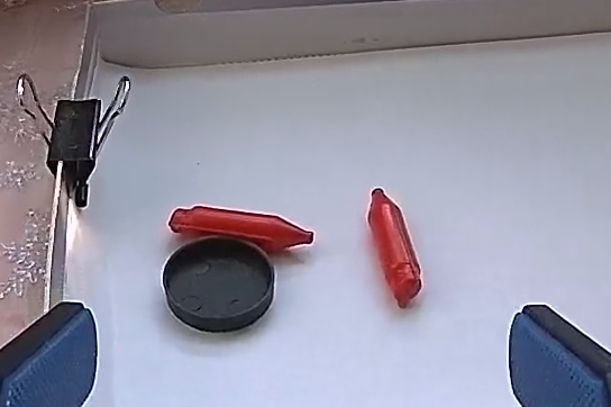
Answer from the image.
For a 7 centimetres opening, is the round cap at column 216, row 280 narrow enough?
Yes.
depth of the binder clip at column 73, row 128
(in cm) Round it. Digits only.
27
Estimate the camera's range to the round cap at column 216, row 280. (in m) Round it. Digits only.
0.25
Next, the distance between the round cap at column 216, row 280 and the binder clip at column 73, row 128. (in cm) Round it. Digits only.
7
